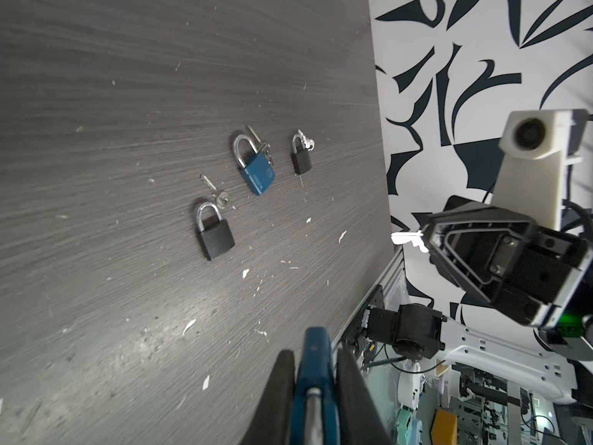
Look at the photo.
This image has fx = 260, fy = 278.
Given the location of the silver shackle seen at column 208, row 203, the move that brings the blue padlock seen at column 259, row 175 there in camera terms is 0.039 m to the left, 0.034 m down and 0.049 m back.
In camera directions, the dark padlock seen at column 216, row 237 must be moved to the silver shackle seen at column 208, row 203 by 0.006 m to the left, 0.030 m up and 0.004 m back.
